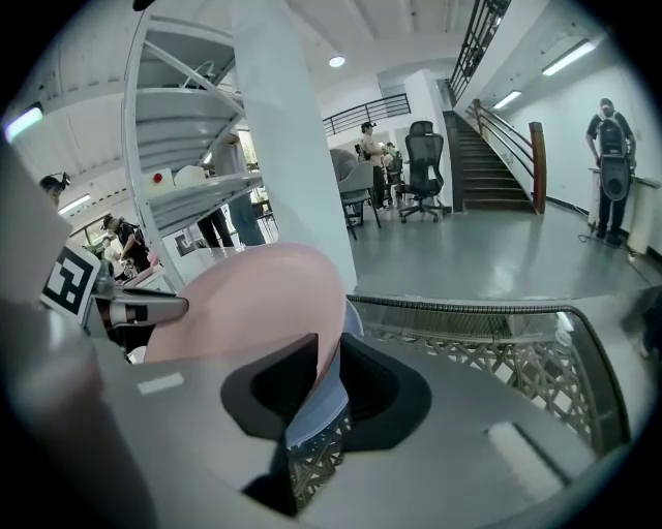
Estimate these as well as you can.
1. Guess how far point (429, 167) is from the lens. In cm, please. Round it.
Relative to the camera, point (429, 167) sits at a depth of 143cm.
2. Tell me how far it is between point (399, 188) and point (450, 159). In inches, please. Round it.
A string stretched from point (399, 188) to point (450, 159) would measure 32in.
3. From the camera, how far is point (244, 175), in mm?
The depth of point (244, 175) is 552mm.
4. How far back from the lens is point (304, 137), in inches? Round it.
The depth of point (304, 137) is 20in.
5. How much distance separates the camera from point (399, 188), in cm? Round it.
The z-distance from the camera to point (399, 188) is 177cm.
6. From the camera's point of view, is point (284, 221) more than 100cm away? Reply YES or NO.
NO
